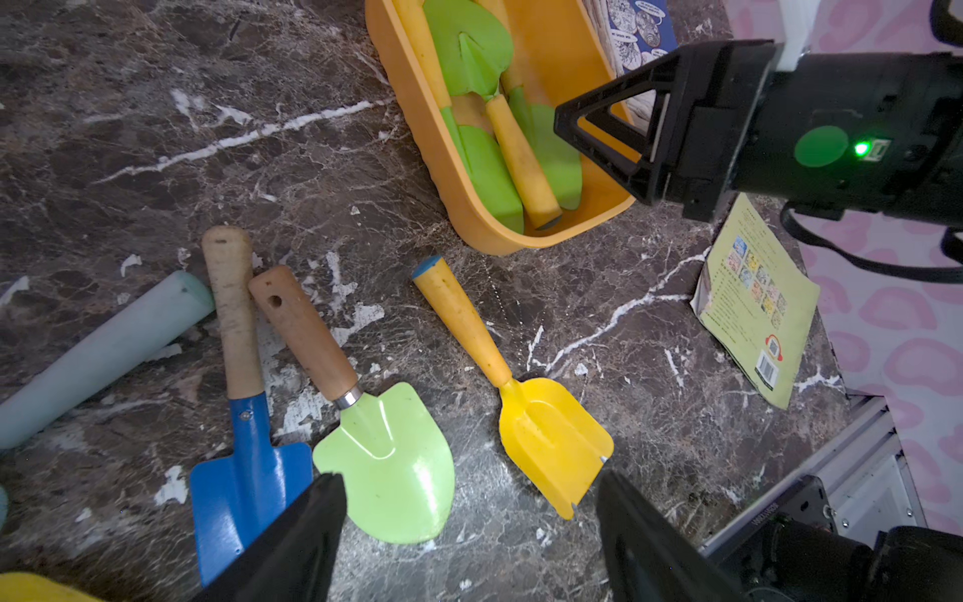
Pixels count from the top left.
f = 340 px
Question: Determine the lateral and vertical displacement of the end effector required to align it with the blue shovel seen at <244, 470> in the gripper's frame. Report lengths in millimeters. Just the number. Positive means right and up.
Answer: [-128, -79]

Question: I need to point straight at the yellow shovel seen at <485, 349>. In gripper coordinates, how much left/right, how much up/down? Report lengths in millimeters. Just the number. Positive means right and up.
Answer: [11, -54]

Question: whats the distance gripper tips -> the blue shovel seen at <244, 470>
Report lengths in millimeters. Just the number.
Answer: 165

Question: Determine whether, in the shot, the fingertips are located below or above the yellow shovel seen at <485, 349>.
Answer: below

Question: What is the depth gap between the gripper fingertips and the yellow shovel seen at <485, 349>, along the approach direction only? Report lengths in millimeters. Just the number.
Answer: 142

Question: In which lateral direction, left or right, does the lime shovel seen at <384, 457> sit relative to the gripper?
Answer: left

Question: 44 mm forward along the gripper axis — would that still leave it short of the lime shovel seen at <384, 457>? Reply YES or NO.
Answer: YES

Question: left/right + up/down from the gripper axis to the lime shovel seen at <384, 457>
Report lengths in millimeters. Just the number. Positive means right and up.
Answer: [-57, -101]

